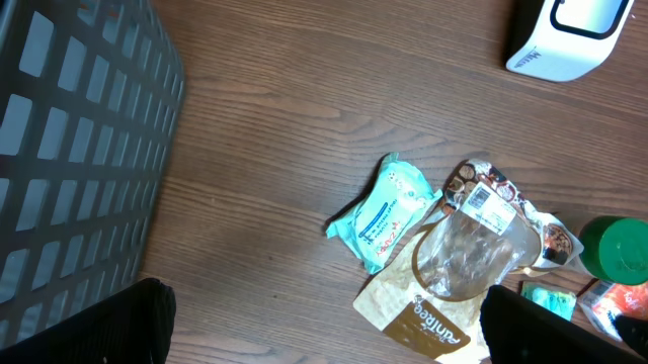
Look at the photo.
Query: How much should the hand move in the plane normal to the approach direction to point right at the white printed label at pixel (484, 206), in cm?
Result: Right by 17.2 centimeters / down by 10.7 centimeters.
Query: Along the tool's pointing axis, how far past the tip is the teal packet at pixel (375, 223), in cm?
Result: 22.7 centimeters.
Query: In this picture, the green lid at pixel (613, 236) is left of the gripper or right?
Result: Right.
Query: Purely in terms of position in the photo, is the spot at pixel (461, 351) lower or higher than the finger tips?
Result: Lower.
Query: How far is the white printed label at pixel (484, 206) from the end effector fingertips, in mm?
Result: 311 millimeters.
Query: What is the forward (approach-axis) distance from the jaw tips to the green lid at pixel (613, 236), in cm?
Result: 18.9 centimeters.
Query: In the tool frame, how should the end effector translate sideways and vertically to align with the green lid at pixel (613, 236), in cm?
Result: Right by 27.8 centimeters / down by 11.2 centimeters.
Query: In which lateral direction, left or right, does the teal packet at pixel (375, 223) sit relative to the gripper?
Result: Right.
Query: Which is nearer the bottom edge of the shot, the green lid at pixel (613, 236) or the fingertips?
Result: The fingertips.
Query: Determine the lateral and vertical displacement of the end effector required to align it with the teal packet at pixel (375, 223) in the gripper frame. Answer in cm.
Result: Right by 5.3 centimeters / down by 12.3 centimeters.
